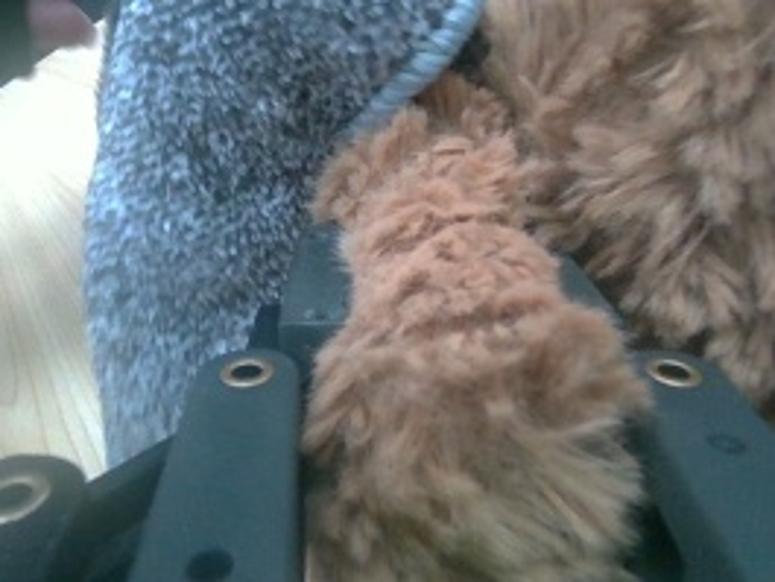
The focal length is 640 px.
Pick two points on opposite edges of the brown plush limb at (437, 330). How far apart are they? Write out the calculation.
Physical size ≈ 3.2 cm
Edge pixels: (340, 330), (615, 330)
Size in the image = 615 − 340 = 275 px
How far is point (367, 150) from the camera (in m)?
0.096
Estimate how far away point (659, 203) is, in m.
0.086
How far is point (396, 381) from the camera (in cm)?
6.9
